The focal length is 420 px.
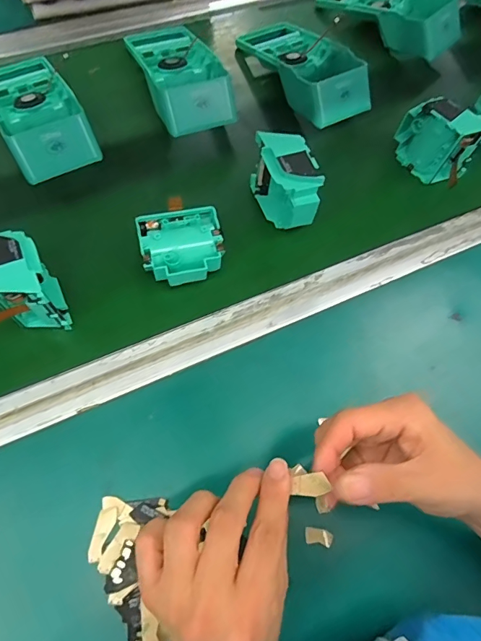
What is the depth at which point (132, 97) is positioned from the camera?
500mm

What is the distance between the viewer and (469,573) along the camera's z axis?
32.4 cm

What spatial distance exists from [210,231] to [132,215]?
0.107 metres

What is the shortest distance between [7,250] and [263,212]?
24.6 cm

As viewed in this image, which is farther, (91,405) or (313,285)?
(313,285)

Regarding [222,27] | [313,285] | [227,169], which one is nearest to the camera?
[313,285]

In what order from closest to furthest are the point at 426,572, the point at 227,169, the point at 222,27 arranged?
the point at 426,572 → the point at 227,169 → the point at 222,27

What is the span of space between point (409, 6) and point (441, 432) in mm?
589

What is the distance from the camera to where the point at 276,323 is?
394 mm

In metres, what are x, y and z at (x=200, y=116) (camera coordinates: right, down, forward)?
(-0.043, -0.219, 0.450)

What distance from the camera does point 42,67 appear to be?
19.22 inches

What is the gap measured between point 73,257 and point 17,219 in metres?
0.076

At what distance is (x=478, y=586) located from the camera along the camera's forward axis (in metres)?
0.320

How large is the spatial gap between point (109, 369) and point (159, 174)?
0.762ft

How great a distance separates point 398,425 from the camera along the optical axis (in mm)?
252

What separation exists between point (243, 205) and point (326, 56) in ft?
0.744

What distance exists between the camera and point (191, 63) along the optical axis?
0.496m

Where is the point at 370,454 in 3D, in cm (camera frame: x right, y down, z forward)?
(9.0, 9.3, 29.0)

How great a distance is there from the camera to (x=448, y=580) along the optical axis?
325 millimetres

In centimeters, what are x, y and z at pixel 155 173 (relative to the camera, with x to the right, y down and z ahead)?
(-9.5, -16.4, 47.0)

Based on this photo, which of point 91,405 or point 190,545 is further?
point 91,405

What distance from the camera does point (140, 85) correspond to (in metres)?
0.505

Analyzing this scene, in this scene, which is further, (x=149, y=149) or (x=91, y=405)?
(x=149, y=149)
